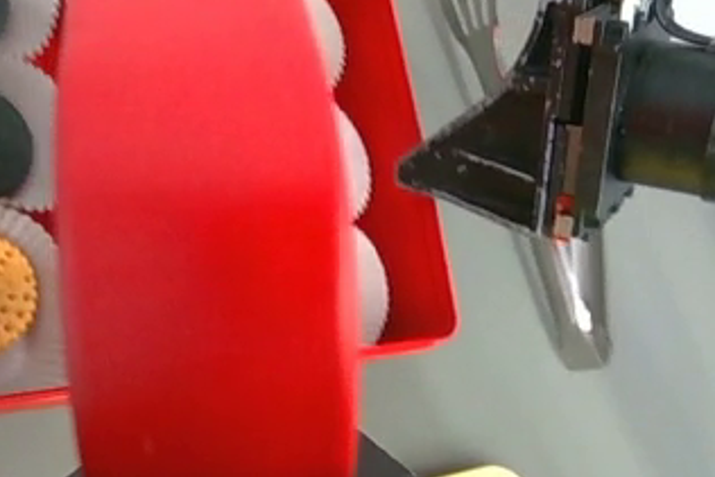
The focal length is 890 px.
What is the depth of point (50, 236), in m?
0.354
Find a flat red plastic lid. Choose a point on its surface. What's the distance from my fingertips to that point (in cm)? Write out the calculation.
Where the fingertips would meet: pixel (248, 361), depth ≈ 14.9 cm
Flat red plastic lid: pixel (186, 224), depth ≈ 5.1 cm
Ahead = object depth - fingertip depth = 5.1 - 14.9 = -9.8 cm
Right of the fingertips ≈ -0.4 cm
Down from the fingertips ≈ -2.0 cm
Distance = √(ahead² + right² + down²) = √((-9.8)² + (-0.4)² + (-2.0)²) = 10.0 cm
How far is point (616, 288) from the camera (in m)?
0.598
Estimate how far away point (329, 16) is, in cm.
45.5
